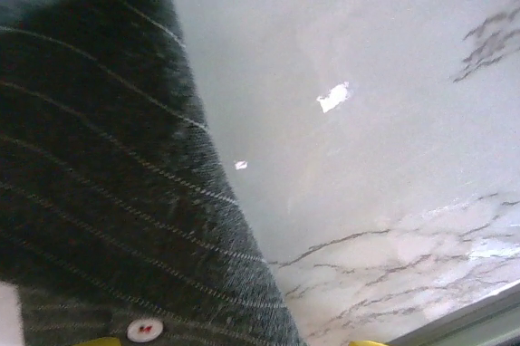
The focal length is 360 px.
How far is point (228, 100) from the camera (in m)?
0.085
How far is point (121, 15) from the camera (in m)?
0.064
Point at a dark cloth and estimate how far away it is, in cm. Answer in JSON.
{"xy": [89, 197], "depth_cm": 8.3}
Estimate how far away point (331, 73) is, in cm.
8.4
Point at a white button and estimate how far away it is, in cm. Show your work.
Pixel: (143, 330)
Opposite edges: (127, 330), (162, 330)
Span in the image = 162 − 127 = 35 px
Actual span ≈ 1.2 cm
Depth = focal length × actual span ÷ span in the image = 360 × 1.2 ÷ 35 = 12.3 cm
